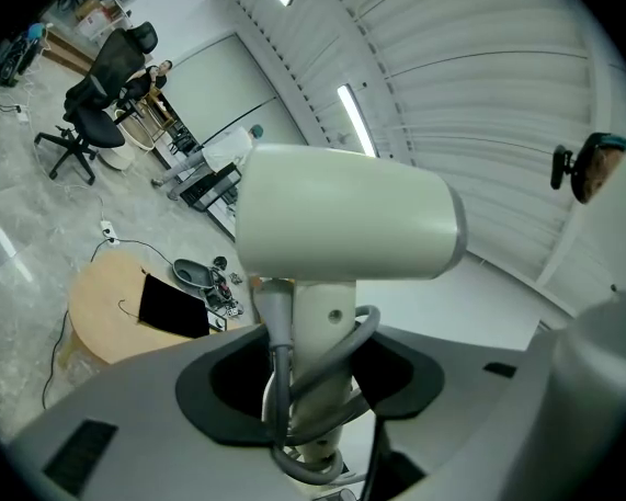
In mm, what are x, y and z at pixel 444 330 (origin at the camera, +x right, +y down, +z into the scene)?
(1312, 808, 1312)

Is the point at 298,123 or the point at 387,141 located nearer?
the point at 387,141

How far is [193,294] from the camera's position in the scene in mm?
1330

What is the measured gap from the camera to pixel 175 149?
7.023ft

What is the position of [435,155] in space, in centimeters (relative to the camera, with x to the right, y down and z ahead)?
(139.1, -106.6, 144.9)

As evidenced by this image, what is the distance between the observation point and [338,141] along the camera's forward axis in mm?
2936

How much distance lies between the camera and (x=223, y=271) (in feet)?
7.122

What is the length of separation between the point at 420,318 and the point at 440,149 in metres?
1.844

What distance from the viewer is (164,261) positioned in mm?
1216

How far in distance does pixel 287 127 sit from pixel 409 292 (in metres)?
3.664

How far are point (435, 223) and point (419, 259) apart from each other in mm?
18

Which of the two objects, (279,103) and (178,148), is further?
(279,103)

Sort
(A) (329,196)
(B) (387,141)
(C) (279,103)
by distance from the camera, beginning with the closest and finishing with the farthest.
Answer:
1. (A) (329,196)
2. (B) (387,141)
3. (C) (279,103)

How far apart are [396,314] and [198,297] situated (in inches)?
82.39

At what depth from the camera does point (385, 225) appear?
6.2 cm

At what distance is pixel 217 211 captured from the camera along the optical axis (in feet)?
9.782

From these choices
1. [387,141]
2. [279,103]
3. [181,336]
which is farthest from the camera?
[279,103]

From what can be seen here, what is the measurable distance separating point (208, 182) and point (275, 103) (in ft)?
6.811

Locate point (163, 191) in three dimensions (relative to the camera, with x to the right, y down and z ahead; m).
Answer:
(-2.171, -0.850, 1.822)

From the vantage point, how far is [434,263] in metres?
0.071

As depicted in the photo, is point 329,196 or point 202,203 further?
point 202,203

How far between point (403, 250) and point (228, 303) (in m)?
1.976

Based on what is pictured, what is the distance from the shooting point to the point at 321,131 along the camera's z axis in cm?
306.5
